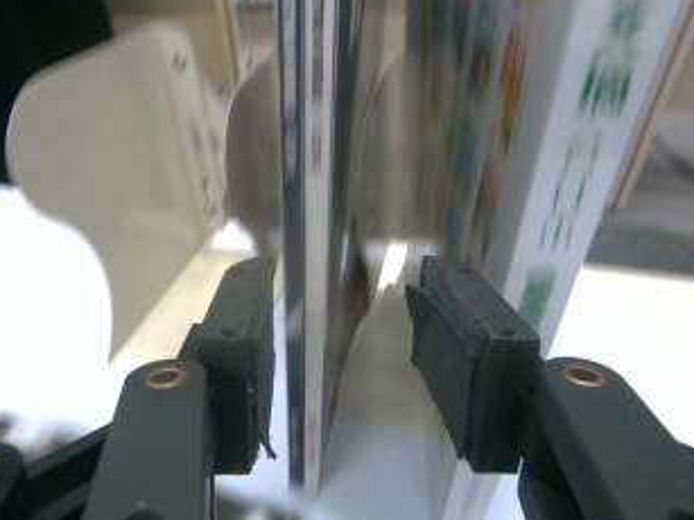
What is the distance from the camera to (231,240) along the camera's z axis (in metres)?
0.404

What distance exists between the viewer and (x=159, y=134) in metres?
0.324

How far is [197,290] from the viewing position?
0.359 metres

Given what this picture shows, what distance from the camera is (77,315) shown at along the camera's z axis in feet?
1.117

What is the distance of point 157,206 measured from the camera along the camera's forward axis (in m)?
0.335

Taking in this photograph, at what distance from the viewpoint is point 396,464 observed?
0.841ft

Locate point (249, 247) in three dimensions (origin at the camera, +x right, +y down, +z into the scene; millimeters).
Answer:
(-80, -10, 399)

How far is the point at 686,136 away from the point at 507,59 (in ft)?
7.229

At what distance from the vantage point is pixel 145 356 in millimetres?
310

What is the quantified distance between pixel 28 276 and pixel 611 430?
0.428m

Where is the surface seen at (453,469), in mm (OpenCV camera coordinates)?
(40, 81, 192)

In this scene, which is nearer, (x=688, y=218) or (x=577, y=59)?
(x=577, y=59)

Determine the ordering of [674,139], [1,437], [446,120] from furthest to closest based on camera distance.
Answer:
[674,139] > [1,437] > [446,120]

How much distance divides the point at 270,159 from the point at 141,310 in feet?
0.460

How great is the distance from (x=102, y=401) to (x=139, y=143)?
0.535ft

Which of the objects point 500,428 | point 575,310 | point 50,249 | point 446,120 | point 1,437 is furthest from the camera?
point 50,249

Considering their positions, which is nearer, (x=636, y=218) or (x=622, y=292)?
(x=622, y=292)

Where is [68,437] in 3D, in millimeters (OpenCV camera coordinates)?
(-159, 102, 265)

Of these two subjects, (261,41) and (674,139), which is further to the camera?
(674,139)

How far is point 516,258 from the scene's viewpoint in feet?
0.347

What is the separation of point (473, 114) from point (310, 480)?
181 mm

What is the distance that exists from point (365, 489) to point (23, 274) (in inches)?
12.58

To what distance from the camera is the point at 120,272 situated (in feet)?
1.004
